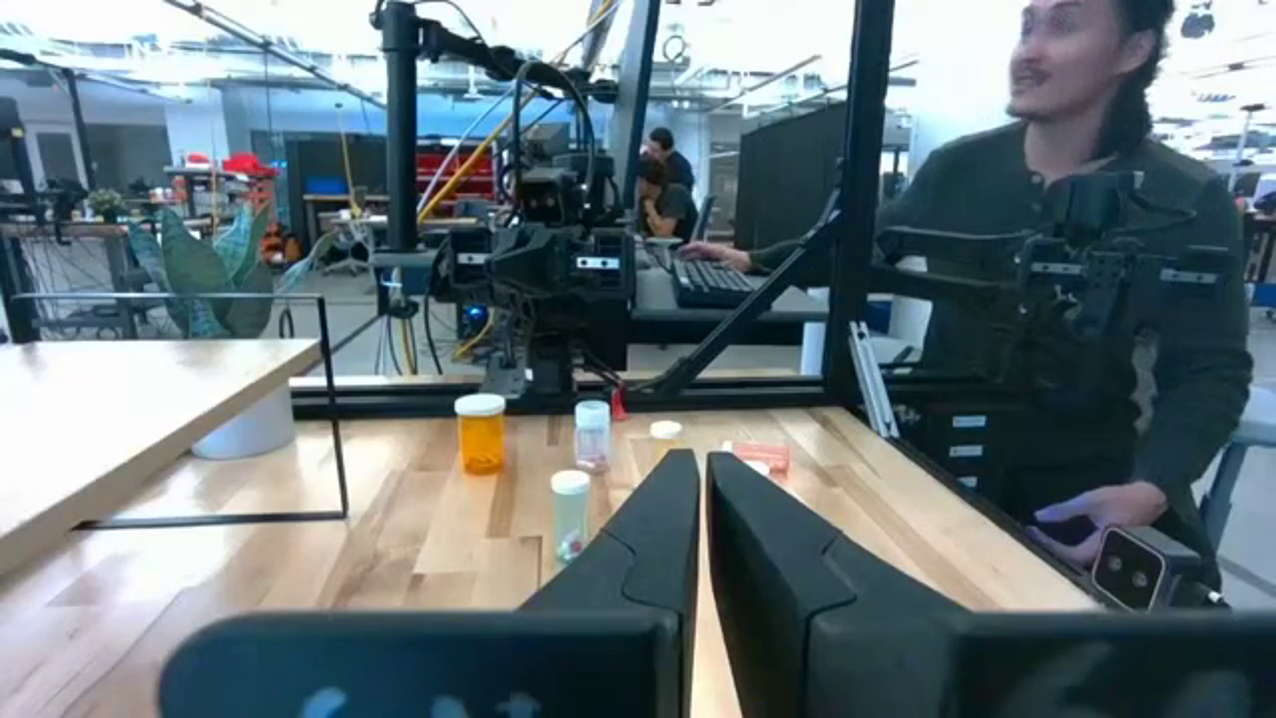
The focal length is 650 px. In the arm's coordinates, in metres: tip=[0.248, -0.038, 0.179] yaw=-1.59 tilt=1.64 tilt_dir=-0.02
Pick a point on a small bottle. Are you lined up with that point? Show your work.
Small bottle: at (591, 451)
Spot straight below the gripper: below the image
Offset right in the image ≈ -0.047 m
Offset up in the image ≈ 0.362 m
Image right, in the arm's axes = (cos(yaw), sin(yaw)) = (cos(-1.59), sin(-1.59)) = (-0.019, -1.000)
Image up, in the arm's axes = (-sin(yaw), cos(yaw)) = (1.000, -0.019)
Move = offset right × image right + offset up × image up = -0.047 × (-0.019, -1.000) + 0.362 × (1.000, -0.019) = (0.363, 0.040) m
New position = tip + move = (0.248, -0.038) + (0.363, 0.040) = (0.611, 0.002) m
Length of the move = √(0.363² + 0.040²) = 0.365 m
Lined up (within 0.02 m)? 0.365 ≥ 0.02, so no
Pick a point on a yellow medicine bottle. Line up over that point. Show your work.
Yellow medicine bottle: at (481, 407)
Spot straight below the gripper: below the image
Offset right in the image ≈ -0.130 m
Offset up in the image ≈ 0.361 m
Image right, in the arm's axes = (cos(yaw), sin(yaw)) = (cos(-1.59), sin(-1.59)) = (-0.019, -1.000)
Image up, in the arm's axes = (-sin(yaw), cos(yaw)) = (1.000, -0.019)
Move = offset right × image right + offset up × image up = -0.130 × (-0.019, -1.000) + 0.361 × (1.000, -0.019) = (0.363, 0.123) m
New position = tip + move = (0.248, -0.038) + (0.363, 0.123) = (0.611, 0.085) m
Length of the move = √(0.363² + 0.123²) = 0.383 m
Already lined up (within 0.02 m)? 0.383 ≥ 0.02, so no
